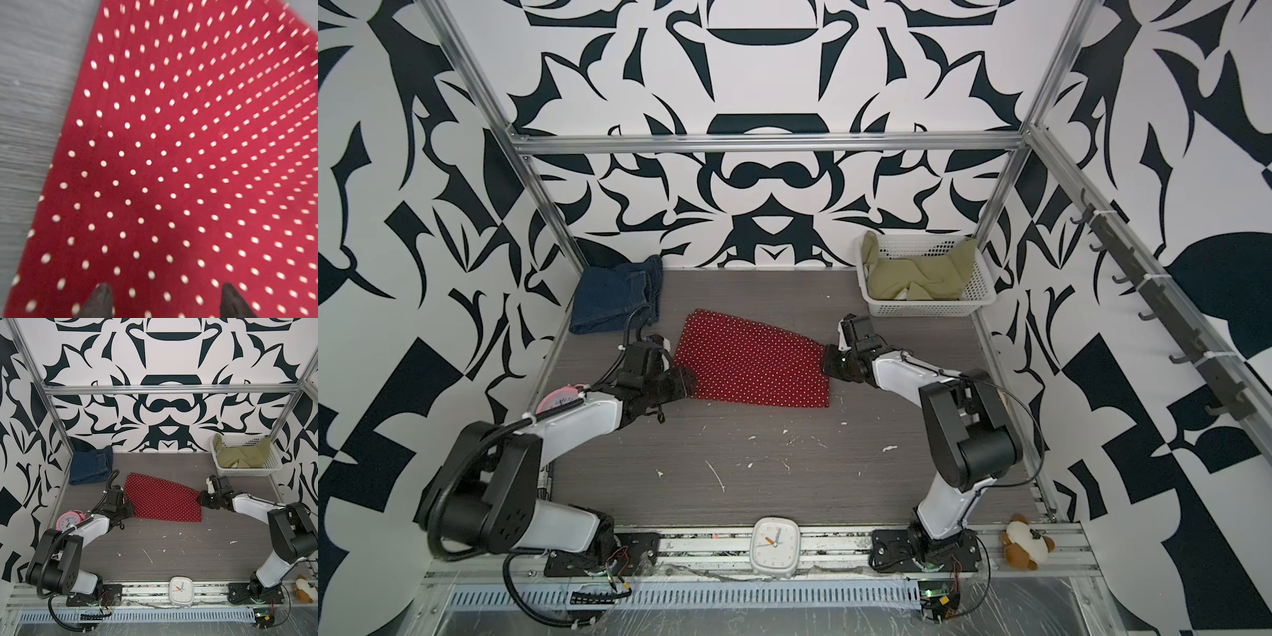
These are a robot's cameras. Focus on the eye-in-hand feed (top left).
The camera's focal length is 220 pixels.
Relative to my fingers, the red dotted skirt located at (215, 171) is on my right.
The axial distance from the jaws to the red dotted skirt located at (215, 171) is 7.8 cm.
